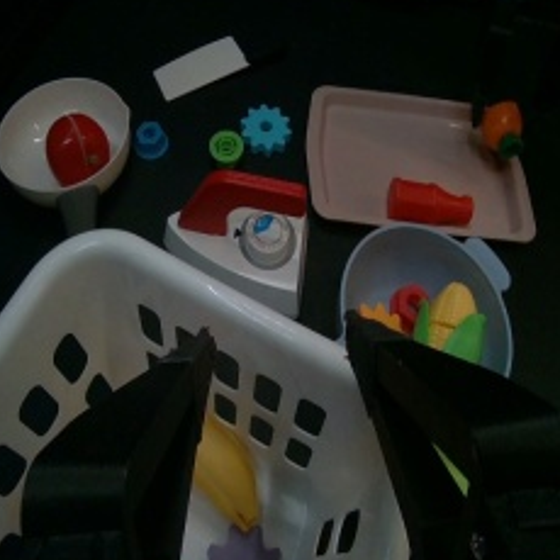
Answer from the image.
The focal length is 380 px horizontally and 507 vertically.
[request] Taking 0.6 meters as the threshold, is the spot at pixel (439, 242) beyond it from the camera? True or false?
[reply] false
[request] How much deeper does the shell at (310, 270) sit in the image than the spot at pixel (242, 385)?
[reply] I don't see a shell.
[request] How much farther into the scene does the pink tray at (424, 171) lie than the spot at pixel (337, 356)?
[reply] 0.241 meters
